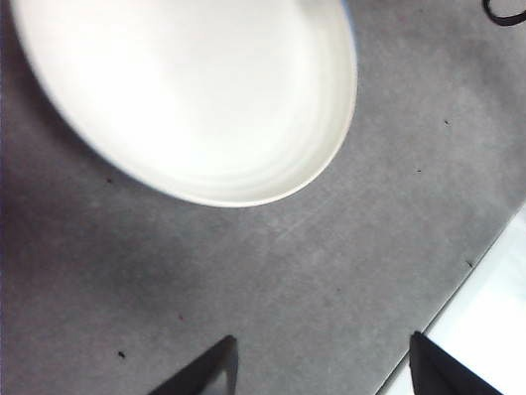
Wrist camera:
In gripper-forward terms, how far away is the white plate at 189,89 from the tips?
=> 9.4in.
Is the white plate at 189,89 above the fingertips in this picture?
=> Yes.
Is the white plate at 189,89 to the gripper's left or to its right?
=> My answer: left.
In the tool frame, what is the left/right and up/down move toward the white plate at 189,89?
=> Shift 3.9in to the left and 2.3in up.
